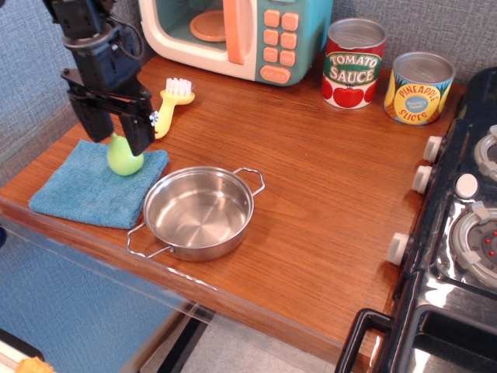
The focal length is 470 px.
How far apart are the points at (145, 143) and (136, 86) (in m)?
0.06
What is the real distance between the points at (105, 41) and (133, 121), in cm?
6.7
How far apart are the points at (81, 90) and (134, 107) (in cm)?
6.6
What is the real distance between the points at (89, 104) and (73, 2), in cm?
10.5
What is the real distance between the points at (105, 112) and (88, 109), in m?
0.02
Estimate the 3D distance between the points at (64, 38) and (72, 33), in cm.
1.4
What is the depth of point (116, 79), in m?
0.40
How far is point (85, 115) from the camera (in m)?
0.44
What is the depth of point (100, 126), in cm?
45.7
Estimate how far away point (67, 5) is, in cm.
35.3
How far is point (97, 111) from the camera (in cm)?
45.1
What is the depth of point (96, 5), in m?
0.37
